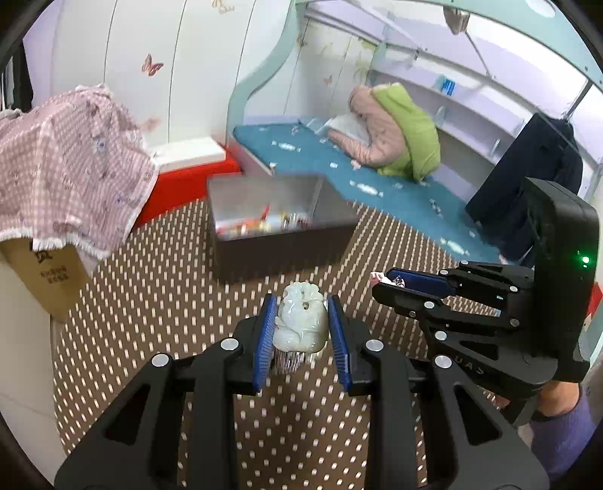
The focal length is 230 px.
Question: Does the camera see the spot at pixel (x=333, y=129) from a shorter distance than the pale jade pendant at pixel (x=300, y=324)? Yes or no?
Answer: No

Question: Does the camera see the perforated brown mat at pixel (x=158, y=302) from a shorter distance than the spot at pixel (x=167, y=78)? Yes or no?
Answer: Yes

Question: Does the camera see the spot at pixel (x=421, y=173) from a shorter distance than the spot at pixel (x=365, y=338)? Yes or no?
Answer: No

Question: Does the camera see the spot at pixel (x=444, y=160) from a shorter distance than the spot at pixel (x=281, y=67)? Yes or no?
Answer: No

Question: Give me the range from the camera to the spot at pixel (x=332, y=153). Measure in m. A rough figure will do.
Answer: 1.30

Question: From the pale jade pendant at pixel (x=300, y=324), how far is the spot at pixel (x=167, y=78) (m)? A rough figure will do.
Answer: 1.39

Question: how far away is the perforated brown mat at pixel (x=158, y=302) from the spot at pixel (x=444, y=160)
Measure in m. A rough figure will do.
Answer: 1.79

